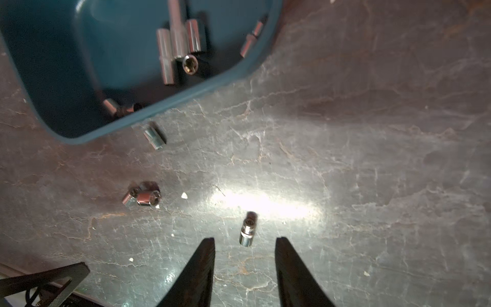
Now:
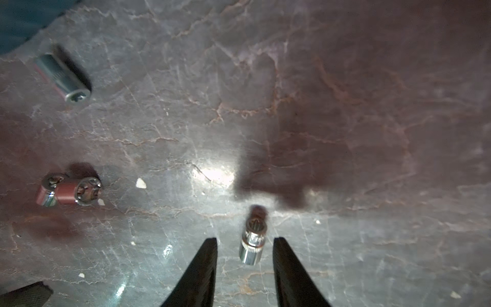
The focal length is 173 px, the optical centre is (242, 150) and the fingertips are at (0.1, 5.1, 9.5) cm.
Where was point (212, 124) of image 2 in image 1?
[228, 165]
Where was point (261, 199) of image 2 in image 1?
[253, 208]
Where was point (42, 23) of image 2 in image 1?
[149, 115]
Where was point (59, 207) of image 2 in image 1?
[129, 209]
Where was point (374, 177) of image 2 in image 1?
[310, 197]
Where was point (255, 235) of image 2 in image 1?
[248, 227]
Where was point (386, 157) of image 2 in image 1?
[315, 187]
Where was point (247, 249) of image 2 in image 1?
[244, 236]
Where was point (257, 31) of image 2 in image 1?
[251, 126]
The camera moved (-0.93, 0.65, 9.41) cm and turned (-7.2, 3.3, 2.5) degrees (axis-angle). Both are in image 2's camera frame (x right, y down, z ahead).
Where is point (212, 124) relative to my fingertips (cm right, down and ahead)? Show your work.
In image 1: (228, 165)
Lens distortion: small, but non-square pixels can throw off triangulation
Depth by eye ~ 10.3 cm
Right of the camera ~ -1.7 cm
Down from the camera ~ -1.4 cm
From the fingertips = (right, down, depth) - fingertips = (-1.7, -1.4, 10.3) - (0.1, 5.1, 9.5) = (-1.8, -6.5, 0.8) cm
Is that point where the fingertips would close? no
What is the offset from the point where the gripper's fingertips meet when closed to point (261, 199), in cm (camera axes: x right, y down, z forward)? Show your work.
In image 1: (253, 208)
Lens distortion: small
Without the rotation = (253, 208) rotated by (7.2, -3.3, -2.5) degrees = (245, 184)
Parallax in x = 245 - 261 = -16 px
Pixels from centre = 245 - 242 = 3 px
Depth = (focal length * move right - pixels from centre * move ahead) / parallax = (173 * (-0.93) - 3 * 9.41) / (-16) = (-160.89 - 28.23) / (-16) = -189.12 / (-16) = 11.8 cm
Right of the camera ~ 1.3 cm
Down from the camera ~ 3.1 cm
From the fingertips = (right, down, depth) - fingertips = (1.3, 3.1, 11.8) - (0.1, 5.1, 9.5) = (1.2, -2.0, 2.3) cm
Is that point where the fingertips would close? no
